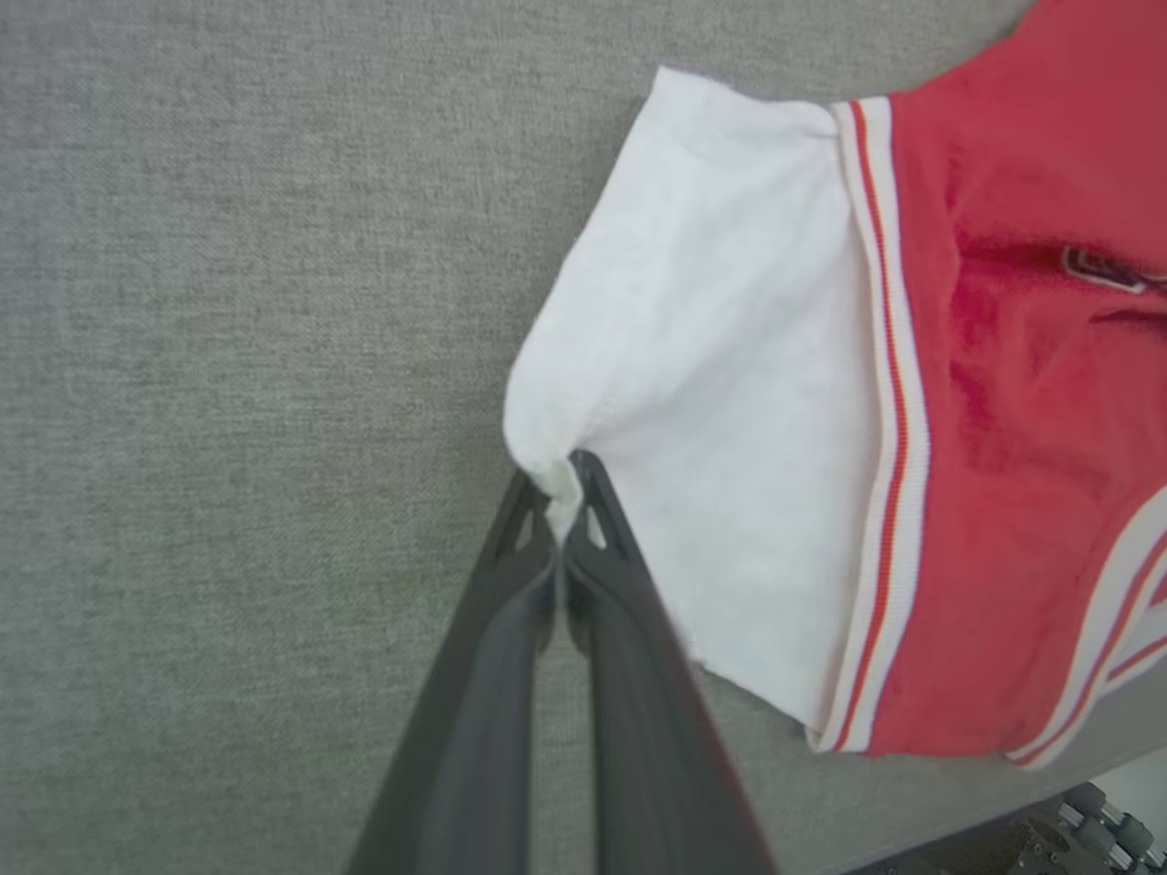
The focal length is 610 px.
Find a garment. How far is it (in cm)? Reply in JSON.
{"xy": [928, 352], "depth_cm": 15.4}
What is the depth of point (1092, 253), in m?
0.161
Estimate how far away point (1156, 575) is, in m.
0.179
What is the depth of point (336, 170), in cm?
12.9
